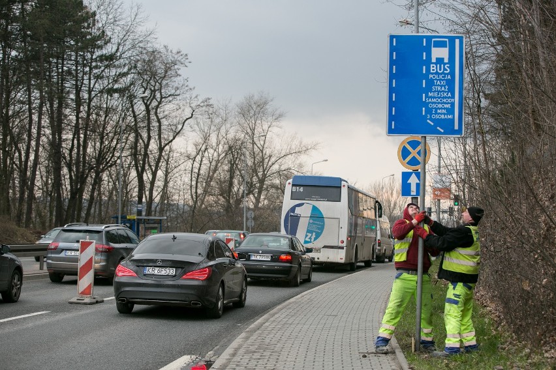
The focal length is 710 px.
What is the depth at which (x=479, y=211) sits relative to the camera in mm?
8023

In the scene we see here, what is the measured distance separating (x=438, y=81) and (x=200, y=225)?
70935mm

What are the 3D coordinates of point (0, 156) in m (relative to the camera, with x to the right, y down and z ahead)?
(-18.01, -1.84, 46.25)

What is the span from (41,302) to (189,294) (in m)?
4.03

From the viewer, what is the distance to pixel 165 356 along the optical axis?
349 inches

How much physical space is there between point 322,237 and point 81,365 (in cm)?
2087

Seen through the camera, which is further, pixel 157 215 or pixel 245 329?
pixel 157 215

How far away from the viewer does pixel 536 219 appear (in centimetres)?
783

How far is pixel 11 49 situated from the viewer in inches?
1513

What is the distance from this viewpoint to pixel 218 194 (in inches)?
2867

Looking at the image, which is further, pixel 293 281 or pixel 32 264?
pixel 32 264

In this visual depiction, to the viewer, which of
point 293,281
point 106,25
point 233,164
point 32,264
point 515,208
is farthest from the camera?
point 233,164

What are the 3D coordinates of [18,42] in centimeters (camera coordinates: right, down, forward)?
(-1408, -774, 3872)

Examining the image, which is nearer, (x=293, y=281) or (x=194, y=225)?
(x=293, y=281)

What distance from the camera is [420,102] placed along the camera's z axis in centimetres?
873

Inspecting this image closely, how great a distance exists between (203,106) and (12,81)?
18323 mm

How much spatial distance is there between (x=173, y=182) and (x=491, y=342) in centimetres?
6227

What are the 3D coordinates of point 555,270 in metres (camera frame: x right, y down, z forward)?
(2.72, 0.84, 7.00)

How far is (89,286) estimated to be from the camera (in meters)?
14.7

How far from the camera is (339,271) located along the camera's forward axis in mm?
31469

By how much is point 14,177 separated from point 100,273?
130 feet

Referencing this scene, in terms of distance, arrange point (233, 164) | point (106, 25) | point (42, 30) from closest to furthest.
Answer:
point (42, 30) < point (106, 25) < point (233, 164)

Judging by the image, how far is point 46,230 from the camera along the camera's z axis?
156 feet
